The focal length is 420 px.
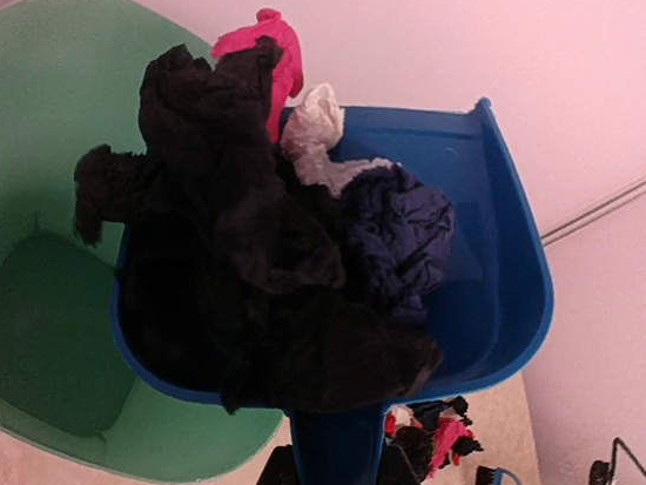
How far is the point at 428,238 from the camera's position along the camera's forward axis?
0.354 ft

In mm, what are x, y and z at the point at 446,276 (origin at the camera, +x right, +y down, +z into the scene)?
(37, 10, 122)

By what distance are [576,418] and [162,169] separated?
37.87 inches

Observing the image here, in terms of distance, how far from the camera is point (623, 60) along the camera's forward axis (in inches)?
17.28

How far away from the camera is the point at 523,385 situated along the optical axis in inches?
31.54

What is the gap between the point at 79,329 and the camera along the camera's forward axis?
0.332m

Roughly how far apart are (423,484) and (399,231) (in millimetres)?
542

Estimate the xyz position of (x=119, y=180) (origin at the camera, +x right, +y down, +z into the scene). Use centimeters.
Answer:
(-4.9, -1.5, 9.2)

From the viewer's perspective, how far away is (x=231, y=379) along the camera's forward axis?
0.248 feet

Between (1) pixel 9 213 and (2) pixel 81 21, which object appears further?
(1) pixel 9 213

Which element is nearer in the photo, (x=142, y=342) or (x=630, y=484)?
(x=142, y=342)

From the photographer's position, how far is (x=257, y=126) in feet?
0.273

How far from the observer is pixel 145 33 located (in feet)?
0.672

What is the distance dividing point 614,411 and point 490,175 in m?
0.854

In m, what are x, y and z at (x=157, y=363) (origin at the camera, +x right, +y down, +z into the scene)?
(-0.038, 0.028, 0.089)

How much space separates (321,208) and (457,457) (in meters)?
0.607

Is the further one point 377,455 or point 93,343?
point 93,343

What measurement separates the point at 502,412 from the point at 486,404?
59 millimetres

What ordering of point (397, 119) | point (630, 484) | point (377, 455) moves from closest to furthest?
point (377, 455) < point (397, 119) < point (630, 484)

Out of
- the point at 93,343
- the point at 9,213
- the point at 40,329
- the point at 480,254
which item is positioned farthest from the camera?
the point at 93,343

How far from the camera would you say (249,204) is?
0.254ft

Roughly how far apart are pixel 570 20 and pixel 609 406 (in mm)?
747

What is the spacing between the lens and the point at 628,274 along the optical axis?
0.725m
